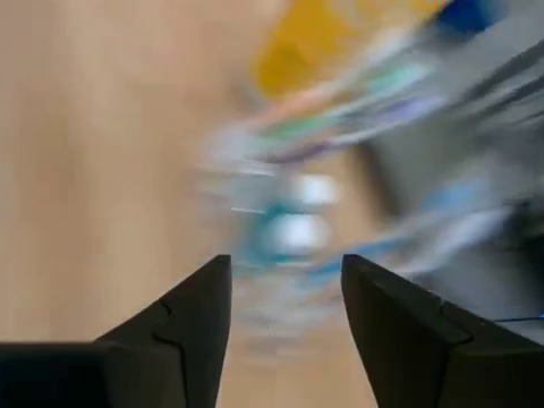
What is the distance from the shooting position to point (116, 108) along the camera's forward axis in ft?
0.976

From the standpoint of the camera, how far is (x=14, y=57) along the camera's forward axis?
0.266 metres

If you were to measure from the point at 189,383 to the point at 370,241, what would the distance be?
14.14 inches

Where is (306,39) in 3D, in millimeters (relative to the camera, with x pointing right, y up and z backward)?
(28, 137, -306)

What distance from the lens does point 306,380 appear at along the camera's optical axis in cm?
29.9

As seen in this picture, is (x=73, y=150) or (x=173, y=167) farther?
(x=173, y=167)

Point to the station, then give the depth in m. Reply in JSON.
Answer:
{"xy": [300, 227], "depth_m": 0.232}

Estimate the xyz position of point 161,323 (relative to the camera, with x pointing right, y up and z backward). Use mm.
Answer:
(-20, -21, -63)

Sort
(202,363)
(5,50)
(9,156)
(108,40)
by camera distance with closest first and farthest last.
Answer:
(202,363), (9,156), (5,50), (108,40)

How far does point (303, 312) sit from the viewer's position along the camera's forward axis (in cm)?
32.2

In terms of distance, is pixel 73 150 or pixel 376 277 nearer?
pixel 376 277

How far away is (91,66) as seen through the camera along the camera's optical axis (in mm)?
299

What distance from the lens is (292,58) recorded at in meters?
0.321

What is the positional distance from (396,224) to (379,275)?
36.1 cm

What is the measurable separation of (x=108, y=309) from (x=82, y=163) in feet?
0.359

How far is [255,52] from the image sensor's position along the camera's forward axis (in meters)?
0.360

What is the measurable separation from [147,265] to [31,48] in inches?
7.70

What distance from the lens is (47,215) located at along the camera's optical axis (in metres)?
0.239
